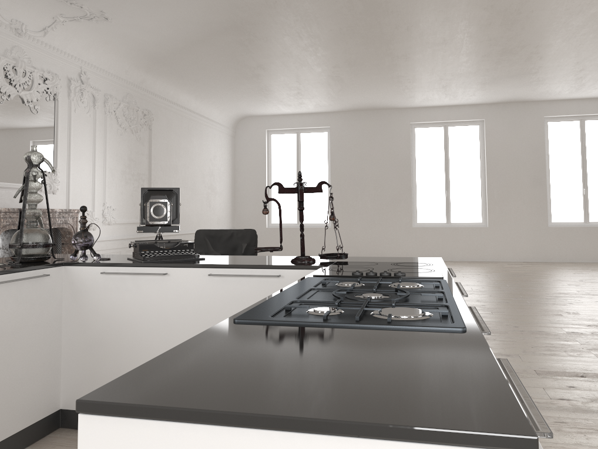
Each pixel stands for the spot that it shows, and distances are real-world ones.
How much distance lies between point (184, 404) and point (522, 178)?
42.6ft

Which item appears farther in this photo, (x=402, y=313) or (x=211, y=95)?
(x=211, y=95)

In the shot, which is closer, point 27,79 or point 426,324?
point 426,324

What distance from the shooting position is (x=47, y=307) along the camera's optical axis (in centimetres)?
277

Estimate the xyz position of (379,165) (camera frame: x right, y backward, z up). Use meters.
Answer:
(2.06, -13.14, 1.50)

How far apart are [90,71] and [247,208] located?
22.1 ft

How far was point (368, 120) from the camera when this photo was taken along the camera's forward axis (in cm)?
1318

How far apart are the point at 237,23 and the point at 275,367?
6.94 m

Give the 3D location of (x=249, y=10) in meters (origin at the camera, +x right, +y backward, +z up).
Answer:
(-0.64, -6.62, 2.79)

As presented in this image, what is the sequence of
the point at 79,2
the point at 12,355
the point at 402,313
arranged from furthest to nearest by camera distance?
the point at 79,2
the point at 12,355
the point at 402,313

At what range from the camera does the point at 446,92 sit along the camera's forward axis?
11.2 meters

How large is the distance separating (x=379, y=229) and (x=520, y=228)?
3319 millimetres

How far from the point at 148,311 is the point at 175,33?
18.9 ft

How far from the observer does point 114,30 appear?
23.9 feet

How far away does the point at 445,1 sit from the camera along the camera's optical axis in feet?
20.9

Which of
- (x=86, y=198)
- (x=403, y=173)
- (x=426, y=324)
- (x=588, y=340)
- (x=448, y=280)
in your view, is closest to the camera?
(x=426, y=324)

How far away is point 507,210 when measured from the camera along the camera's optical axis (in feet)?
40.9

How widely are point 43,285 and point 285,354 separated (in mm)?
2221

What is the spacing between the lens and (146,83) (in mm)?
9316

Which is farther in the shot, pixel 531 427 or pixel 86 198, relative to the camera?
pixel 86 198

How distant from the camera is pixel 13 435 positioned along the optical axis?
2.57 meters

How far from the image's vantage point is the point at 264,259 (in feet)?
9.74

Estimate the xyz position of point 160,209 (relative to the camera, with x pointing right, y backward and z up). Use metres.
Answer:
(-1.74, -6.53, 0.19)
